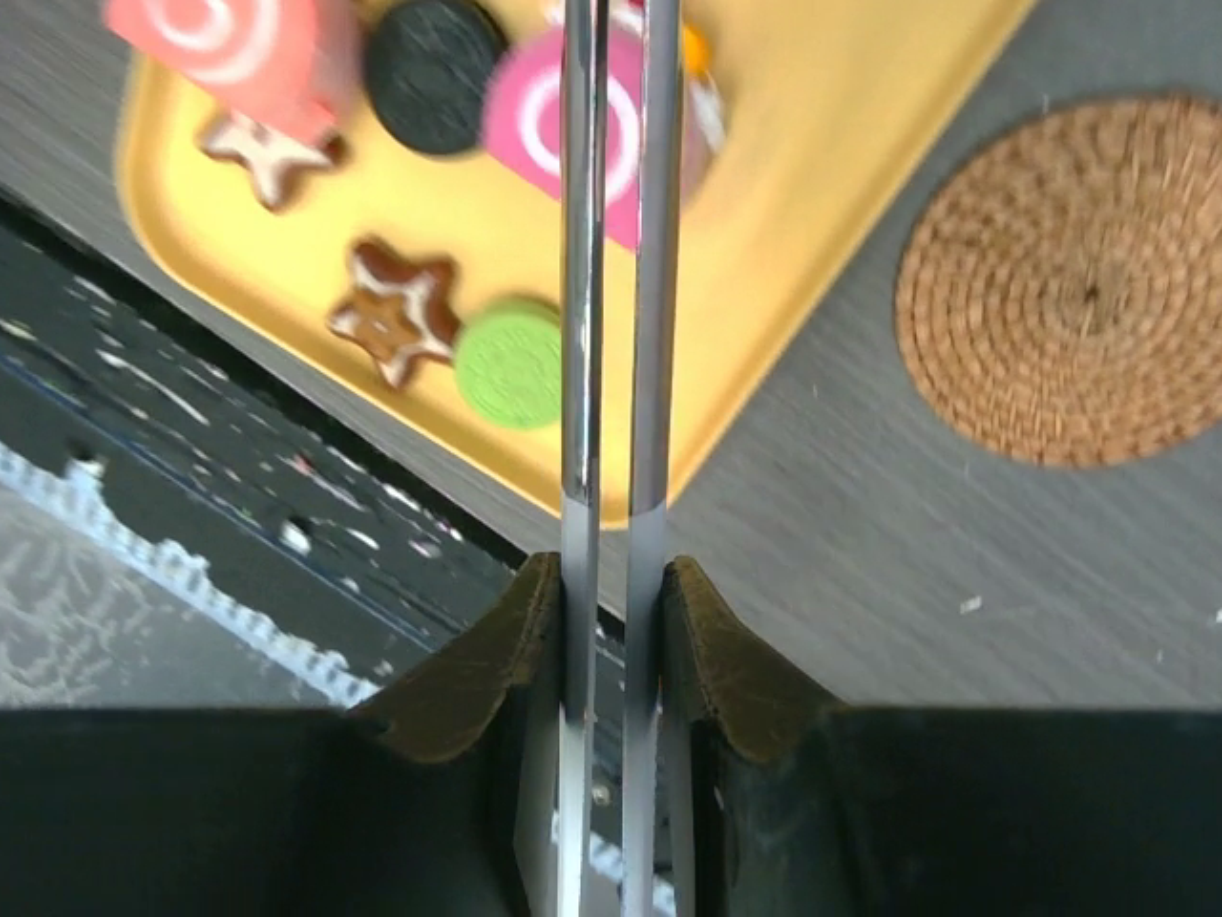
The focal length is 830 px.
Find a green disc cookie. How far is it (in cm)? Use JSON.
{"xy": [508, 344], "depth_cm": 27.3}
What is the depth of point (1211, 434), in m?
0.249
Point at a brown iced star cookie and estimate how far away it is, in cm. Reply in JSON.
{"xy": [396, 319], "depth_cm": 27.3}
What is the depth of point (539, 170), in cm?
22.2
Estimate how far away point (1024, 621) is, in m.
0.293
